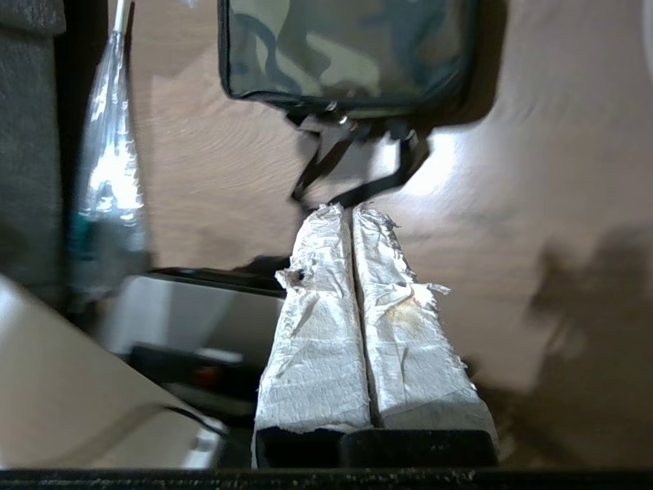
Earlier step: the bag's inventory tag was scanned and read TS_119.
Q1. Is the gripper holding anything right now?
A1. No, its two white-wrapped fingers are closed together with nothing visible between them.

Q2. What's the depth to the spot at pixel [277, 182]? A rough figure will do.
A2. The camera is 765 mm from the spot at pixel [277, 182].

Q3. Is the camouflage bag at [343, 47] nearer the camera than the spot at pixel [160, 145], or is it the reverse?
A3. The camouflage bag at [343, 47], I think.

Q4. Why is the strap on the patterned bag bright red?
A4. It isn't red; the strap is black.

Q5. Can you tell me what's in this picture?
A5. A gripper with two worn, white-wrapped fingers points toward a camouflage bag with a black strap on a wood-look surface, with a clear plastic-wrapped item and some other objects on the left.

Q6. Which of the spot at pixel [636, 348] or the spot at pixel [55, 237] is the shorter distance from the camera?
A6. The spot at pixel [636, 348] is closer to the camera.

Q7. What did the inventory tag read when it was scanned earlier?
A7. The inventory tag read TS_119.

